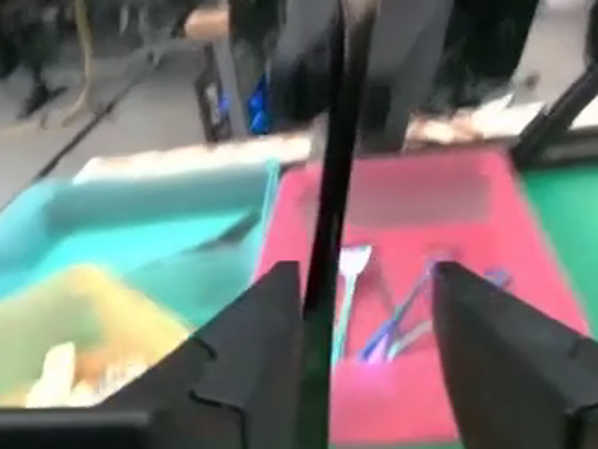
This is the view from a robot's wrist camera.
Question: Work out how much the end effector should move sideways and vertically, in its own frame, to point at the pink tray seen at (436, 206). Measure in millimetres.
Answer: Go 97 millimeters to the right and 142 millimeters down.

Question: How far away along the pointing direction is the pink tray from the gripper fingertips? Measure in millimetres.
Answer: That'd be 393 millimeters.

